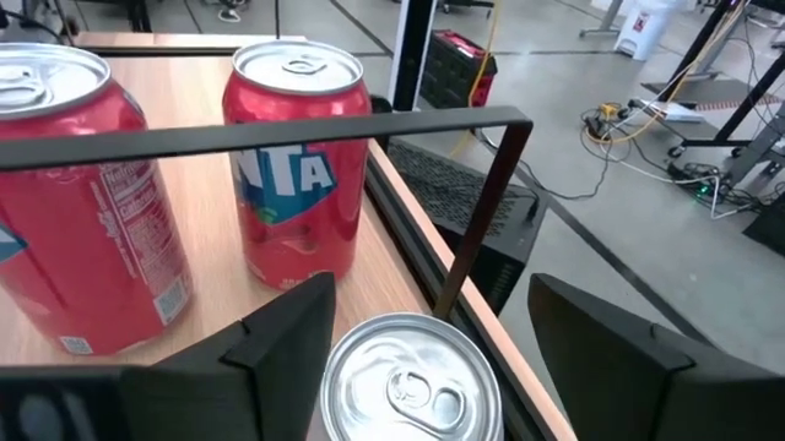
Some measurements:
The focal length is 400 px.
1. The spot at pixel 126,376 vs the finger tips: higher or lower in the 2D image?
lower
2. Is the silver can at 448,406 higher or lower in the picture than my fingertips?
lower
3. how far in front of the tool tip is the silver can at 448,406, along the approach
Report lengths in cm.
roughly 2.8 cm
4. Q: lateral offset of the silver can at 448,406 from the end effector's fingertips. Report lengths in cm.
right by 1.0 cm
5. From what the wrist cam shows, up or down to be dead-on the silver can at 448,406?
down
